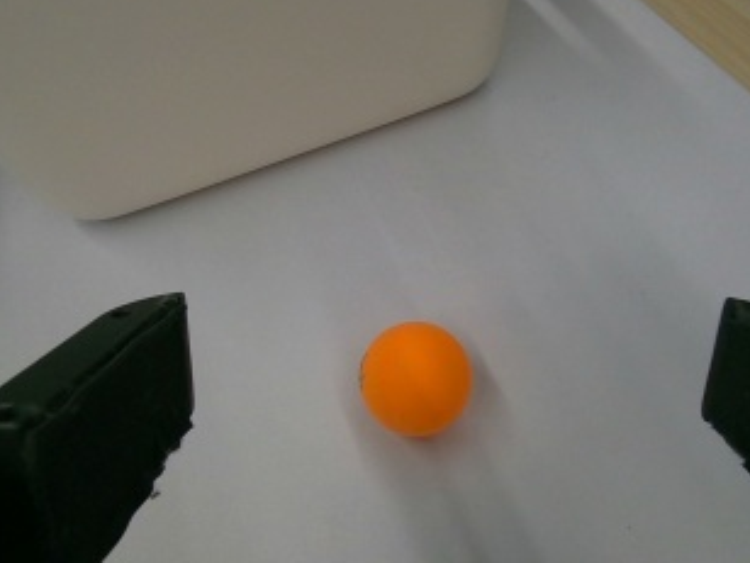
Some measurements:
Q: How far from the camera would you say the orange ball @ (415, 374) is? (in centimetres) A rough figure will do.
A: 18 centimetres or so.
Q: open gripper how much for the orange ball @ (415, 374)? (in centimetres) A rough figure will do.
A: It measures about 4 centimetres.
